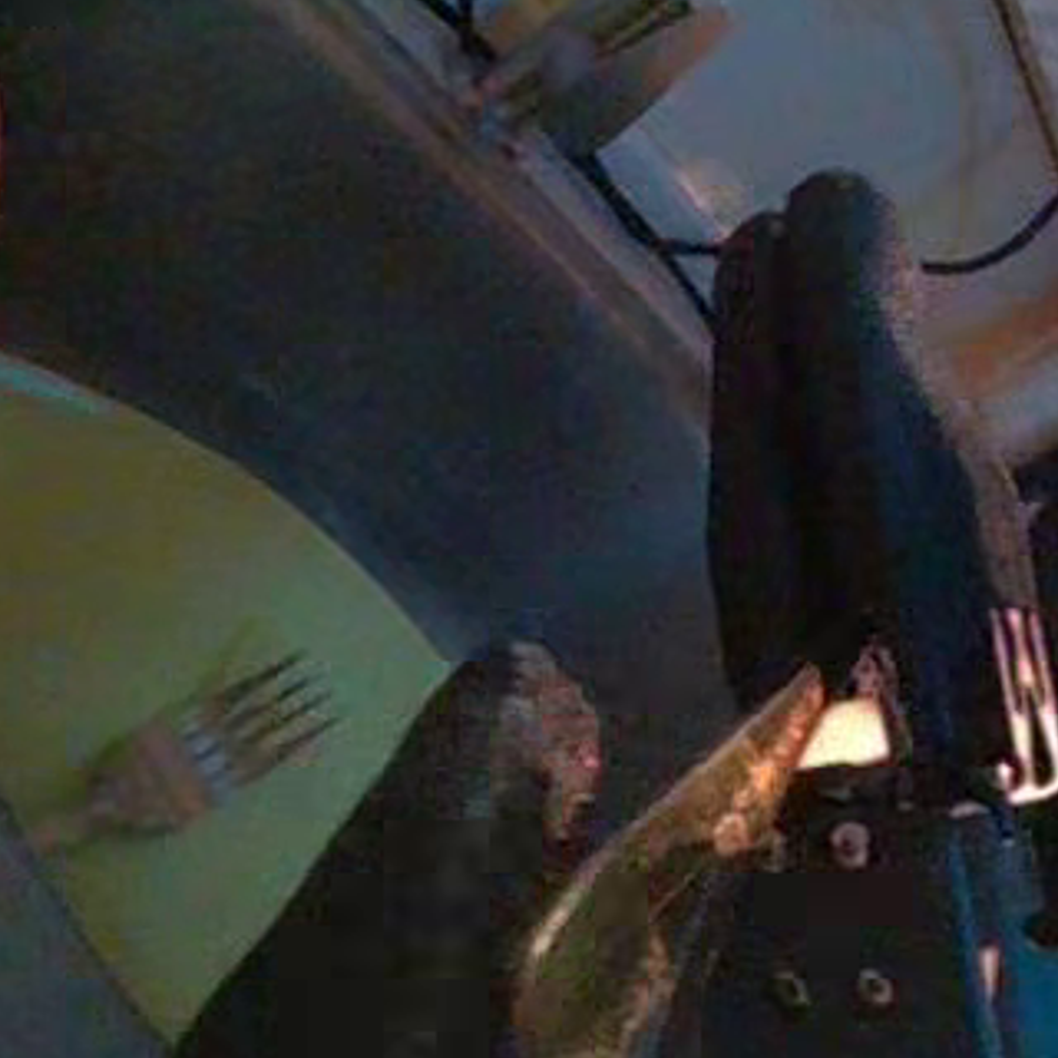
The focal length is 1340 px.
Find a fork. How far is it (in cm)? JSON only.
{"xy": [190, 758], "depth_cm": 34.7}
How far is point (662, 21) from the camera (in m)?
0.460
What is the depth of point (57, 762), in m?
0.325
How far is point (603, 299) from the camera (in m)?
0.554
